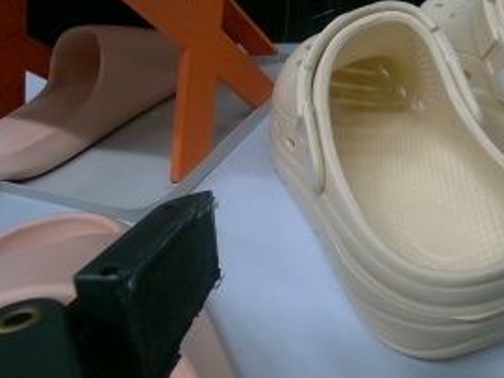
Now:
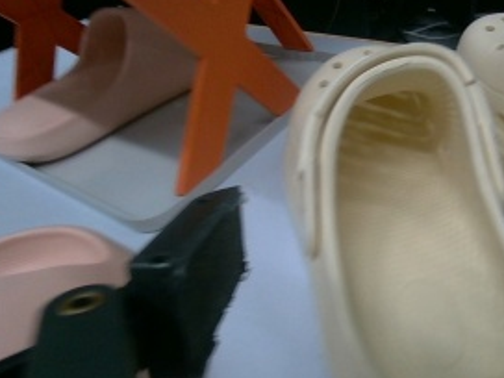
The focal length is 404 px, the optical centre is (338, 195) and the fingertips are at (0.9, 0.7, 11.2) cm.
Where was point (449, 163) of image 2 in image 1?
[424, 112]
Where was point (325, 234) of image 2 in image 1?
[330, 164]
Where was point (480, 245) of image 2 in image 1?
[465, 163]
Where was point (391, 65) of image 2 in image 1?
[364, 21]
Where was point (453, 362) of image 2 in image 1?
[459, 251]
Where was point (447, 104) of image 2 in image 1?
[416, 54]
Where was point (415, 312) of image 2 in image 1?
[418, 224]
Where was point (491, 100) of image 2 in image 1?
[454, 47]
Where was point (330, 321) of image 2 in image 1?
[347, 234]
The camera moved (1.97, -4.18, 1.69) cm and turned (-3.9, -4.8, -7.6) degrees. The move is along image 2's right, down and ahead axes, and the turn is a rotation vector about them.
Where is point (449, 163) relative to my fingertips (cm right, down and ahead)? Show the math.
Match in image 1: (424, 112)
Lens distortion: small
Corrected for the turn = (424, 112) rotated by (3.9, 4.8, 7.6) degrees = (474, 96)
Shift in y = 96 - 163 = -67 px
Pixels from centre = 96 - 195 = -99 px
Depth = (focal length * move down - pixels from centre * move ahead) / shift = (404 * (-4.18) - (-99) * 1.69) / (-67) = (-1688.72 - (-167.31)) / (-67) = -1521.41 / (-67) = 22.7 cm
Right of the camera = (x - centre x) * depth / focal length = (449 - 338) * 22.7 / 404 = 6.2 cm
Down from the camera = (y - centre y) * depth / focal length = (163 - 195) * 22.7 / 404 = -1.8 cm
Offset = (right, down, depth) - fingertips = (6.2, -1.8, 22.7) - (0.9, 0.7, 11.2) = (5.3, -2.5, 11.5) cm
Between the fingers? no
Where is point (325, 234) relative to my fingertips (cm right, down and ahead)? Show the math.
Match in image 1: (330, 164)
Lens distortion: small
Corrected for the turn = (330, 164) rotated by (3.9, 4.8, 7.6) degrees = (370, 138)
Shift in y = 138 - 234 = -96 px
Pixels from centre = 138 - 195 = -57 px
Depth = (focal length * move down - pixels from centre * move ahead) / shift = (404 * (-4.18) - (-57) * 1.69) / (-96) = (-1688.72 - (-96.33)) / (-96) = -1592.39 / (-96) = 16.6 cm
Right of the camera = (x - centre x) * depth / focal length = (325 - 338) * 16.6 / 404 = -0.5 cm
Down from the camera = (y - centre y) * depth / focal length = (234 - 195) * 16.6 / 404 = 1.6 cm
Offset = (right, down, depth) - fingertips = (-0.5, 1.6, 16.6) - (0.9, 0.7, 11.2) = (-1.4, 0.9, 5.4) cm
Between the fingers? no
